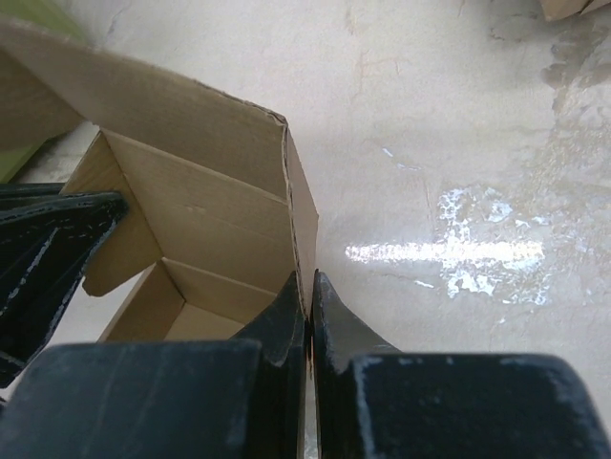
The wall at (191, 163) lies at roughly 140 millimeters from the camera.
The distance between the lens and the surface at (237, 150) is 119 millimeters.
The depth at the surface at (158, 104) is 108 millimeters.
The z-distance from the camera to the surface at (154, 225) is 187 millimeters.
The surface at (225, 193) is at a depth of 149 millimeters.
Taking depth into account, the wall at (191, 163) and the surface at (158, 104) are 33 millimeters apart.
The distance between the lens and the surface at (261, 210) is 151 millimeters.
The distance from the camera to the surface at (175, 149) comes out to 135 millimeters.
